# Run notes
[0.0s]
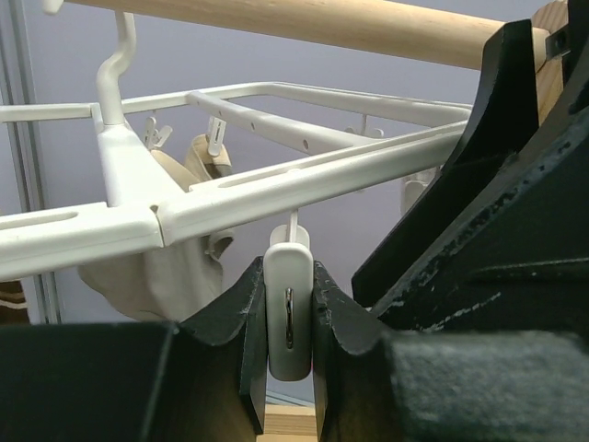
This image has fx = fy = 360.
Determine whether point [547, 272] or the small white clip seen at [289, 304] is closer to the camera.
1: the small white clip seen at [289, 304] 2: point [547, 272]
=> 2
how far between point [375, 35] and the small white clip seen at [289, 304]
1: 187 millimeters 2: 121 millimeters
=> 1
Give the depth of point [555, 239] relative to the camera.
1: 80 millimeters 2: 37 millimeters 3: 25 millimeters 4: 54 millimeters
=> 1
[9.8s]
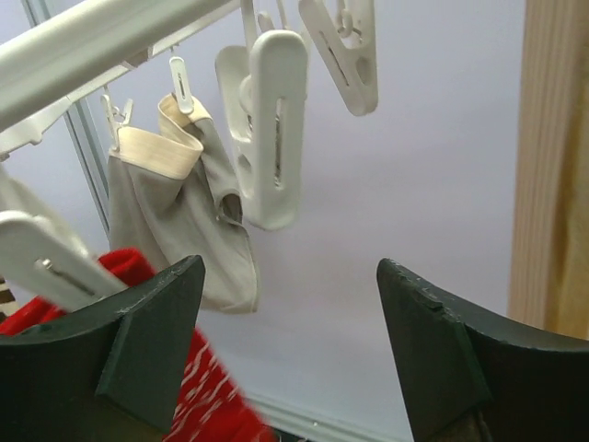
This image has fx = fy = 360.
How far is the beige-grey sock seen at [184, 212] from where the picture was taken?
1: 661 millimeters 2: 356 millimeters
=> 2
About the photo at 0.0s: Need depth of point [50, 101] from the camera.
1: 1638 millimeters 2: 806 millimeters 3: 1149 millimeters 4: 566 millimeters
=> 4
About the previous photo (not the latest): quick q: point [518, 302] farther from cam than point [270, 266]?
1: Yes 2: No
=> 2
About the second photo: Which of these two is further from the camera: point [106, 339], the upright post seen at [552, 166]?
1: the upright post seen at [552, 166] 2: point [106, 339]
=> 1
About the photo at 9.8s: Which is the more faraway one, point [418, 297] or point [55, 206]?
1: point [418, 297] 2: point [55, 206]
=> 2
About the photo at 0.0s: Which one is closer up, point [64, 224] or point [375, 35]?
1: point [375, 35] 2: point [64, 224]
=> 2
